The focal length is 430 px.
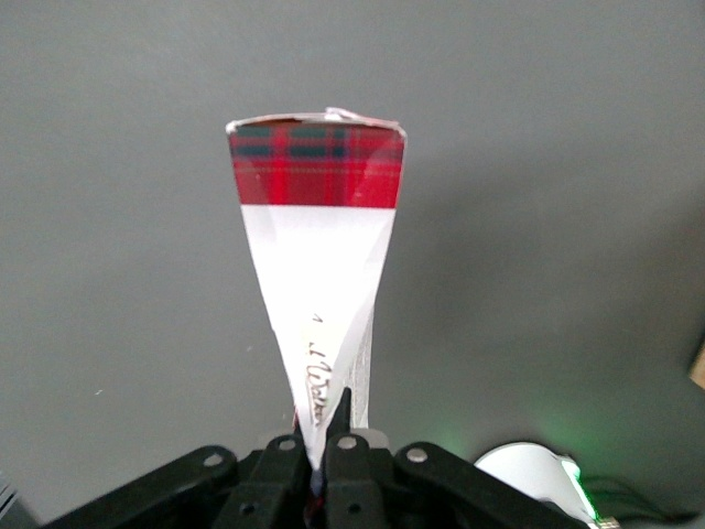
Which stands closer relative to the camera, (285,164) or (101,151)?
(285,164)

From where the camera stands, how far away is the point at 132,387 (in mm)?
543

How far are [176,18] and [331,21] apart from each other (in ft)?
0.48

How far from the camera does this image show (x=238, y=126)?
128 millimetres

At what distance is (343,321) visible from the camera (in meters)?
0.12

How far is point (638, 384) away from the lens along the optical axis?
590 mm

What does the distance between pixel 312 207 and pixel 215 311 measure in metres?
0.42

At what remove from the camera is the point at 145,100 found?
42.4 centimetres

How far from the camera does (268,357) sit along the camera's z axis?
53.9 cm

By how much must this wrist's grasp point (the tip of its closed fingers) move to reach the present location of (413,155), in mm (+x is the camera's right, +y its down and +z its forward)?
(74, -175, 296)

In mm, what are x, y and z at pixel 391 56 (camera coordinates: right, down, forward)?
(36, -212, 423)

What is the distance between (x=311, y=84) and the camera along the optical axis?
0.43 metres

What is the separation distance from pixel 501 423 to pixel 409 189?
1.191 ft

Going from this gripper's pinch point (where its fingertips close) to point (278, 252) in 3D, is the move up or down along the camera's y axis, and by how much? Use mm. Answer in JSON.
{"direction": "up", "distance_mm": 58}

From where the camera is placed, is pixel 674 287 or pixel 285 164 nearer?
pixel 285 164

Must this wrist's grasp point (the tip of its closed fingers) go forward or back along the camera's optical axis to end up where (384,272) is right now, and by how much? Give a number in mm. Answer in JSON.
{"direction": "forward", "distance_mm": 342}

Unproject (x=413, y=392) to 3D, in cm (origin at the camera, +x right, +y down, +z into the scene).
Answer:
(7.8, 16.4, 57.2)

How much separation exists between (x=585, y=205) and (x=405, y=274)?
222mm

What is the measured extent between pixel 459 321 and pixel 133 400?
431mm

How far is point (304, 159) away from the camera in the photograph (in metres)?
0.13

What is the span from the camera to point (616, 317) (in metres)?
0.55

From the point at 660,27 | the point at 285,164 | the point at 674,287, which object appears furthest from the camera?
the point at 674,287

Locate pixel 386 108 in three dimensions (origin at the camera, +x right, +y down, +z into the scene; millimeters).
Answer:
(31, -167, 440)

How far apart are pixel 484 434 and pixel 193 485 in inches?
22.96

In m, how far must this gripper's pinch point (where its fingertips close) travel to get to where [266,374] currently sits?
0.41

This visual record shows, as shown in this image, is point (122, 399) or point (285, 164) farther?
point (122, 399)

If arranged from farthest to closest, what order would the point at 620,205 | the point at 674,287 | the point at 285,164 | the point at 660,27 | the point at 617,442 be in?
1. the point at 617,442
2. the point at 674,287
3. the point at 620,205
4. the point at 660,27
5. the point at 285,164
